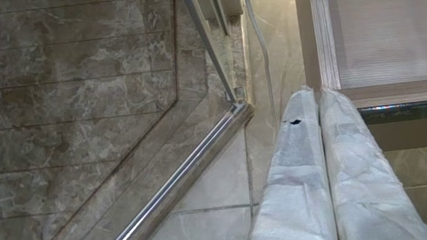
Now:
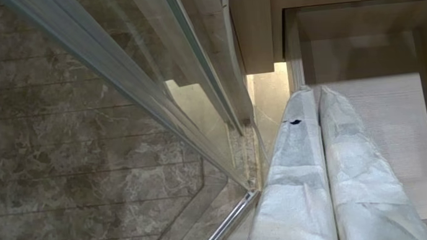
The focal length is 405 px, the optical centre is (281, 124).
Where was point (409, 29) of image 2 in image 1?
out of view
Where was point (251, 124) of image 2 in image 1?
[239, 22]
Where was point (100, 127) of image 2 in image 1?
[47, 31]
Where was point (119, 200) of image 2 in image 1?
[67, 119]
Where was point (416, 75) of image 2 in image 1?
out of view
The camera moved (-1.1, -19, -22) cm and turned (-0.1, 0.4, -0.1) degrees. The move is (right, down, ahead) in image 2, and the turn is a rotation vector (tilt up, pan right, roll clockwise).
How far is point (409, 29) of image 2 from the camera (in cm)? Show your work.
Same point in image 1: out of view, so can't triangulate
Depth ≈ 76.3 cm
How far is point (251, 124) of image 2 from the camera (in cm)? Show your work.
Same point in image 1: (239, 22)
Lens distortion: small
Corrected for the turn = (239, 22) rotated by (0.1, -0.4, 0.1) degrees = (236, 21)
Shift in y = 21 − 124 = -103 px
Pixels from centre = 21 − 124 = -103 px
Depth = (focal length × move down − pixels from centre × move ahead) / shift = (405 × (-19) − (-103) × (-22)) / (-103) = (-7695 − 2266) / (-103) = -9961 / (-103) = 96.7 cm
